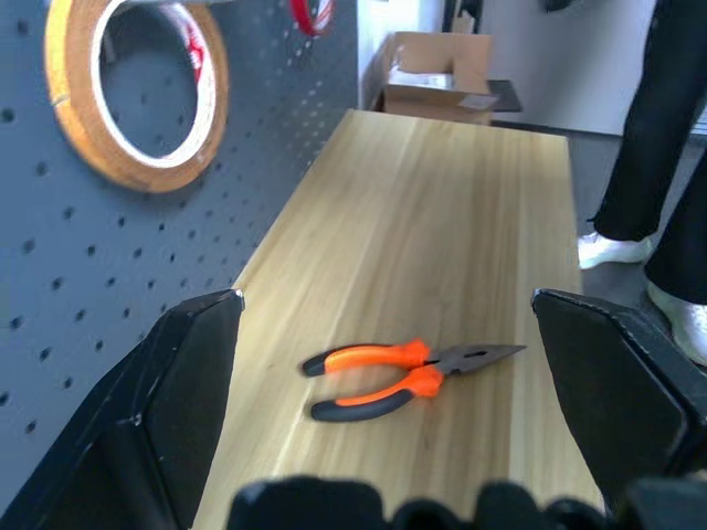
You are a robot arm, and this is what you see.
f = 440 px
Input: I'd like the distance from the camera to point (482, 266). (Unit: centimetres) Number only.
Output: 39.0
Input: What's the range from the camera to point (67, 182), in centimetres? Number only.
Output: 19.8
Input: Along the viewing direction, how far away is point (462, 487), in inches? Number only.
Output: 10.2
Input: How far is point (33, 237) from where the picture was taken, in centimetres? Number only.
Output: 18.7
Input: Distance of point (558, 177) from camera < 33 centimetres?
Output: no
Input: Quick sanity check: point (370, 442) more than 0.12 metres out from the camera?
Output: yes
